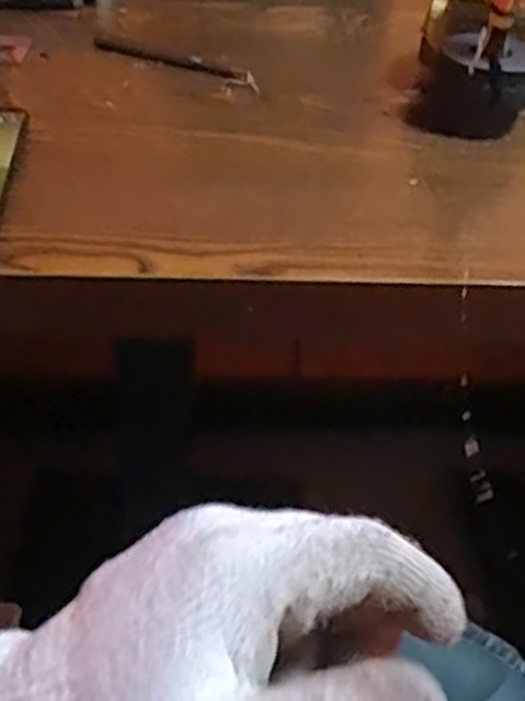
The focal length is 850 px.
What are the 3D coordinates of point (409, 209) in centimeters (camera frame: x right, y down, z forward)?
(8.7, -8.4, 51.3)

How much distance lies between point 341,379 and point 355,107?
692 millimetres

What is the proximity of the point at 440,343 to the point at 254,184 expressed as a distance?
2.668 feet

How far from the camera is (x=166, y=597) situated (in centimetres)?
24.1

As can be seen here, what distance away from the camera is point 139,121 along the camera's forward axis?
21.86 inches

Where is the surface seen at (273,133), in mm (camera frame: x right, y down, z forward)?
(7, -145, 572)

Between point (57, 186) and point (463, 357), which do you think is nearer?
point (57, 186)

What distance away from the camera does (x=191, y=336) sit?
1.061m

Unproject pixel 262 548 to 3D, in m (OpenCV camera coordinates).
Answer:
(0.000, 0.057, 0.245)

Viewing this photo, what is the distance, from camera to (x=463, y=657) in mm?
487

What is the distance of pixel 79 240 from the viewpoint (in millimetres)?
448

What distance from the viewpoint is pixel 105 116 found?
0.550m

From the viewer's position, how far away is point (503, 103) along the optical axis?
1.846 ft

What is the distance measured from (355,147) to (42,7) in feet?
0.987

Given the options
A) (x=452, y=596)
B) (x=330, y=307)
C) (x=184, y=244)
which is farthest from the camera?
(x=330, y=307)

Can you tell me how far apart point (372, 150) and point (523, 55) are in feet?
0.385

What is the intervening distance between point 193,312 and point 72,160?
542 mm

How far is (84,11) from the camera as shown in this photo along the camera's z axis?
68.4cm

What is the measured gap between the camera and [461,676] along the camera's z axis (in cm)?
48.0

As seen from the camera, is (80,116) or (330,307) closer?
(80,116)

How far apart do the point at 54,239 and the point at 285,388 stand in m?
0.801

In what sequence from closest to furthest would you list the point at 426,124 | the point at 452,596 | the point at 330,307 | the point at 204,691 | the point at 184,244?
the point at 204,691, the point at 452,596, the point at 184,244, the point at 426,124, the point at 330,307
